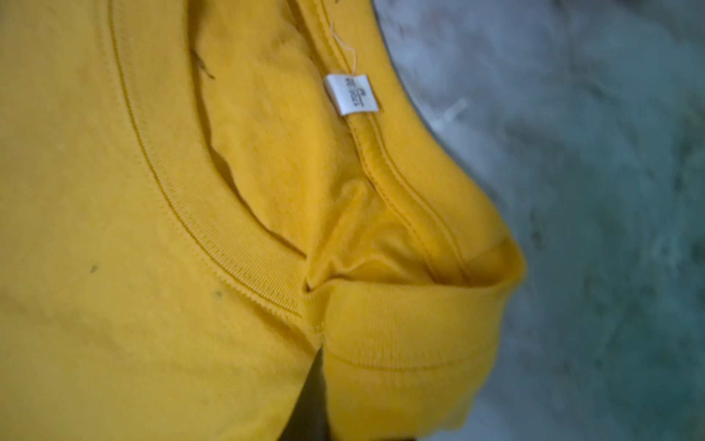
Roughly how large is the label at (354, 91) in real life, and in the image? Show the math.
True size ≈ 1.6 cm
Edges: (329, 95), (371, 90)
Size in pixels = √((371 - 329)² + (95 - 90)²) = 42 px
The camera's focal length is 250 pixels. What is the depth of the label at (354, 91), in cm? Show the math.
Depth = focal length · true size / size in pixels = 250 · 1.6 / 42 = 9.5 cm
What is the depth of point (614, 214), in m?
0.103
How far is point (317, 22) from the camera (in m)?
0.092
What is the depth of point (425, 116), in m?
0.097
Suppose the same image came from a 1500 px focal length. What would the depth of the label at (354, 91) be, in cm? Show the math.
Depth = focal length · true size / size in pixels = 1500 · 1.6 / 42 = 57.1 cm
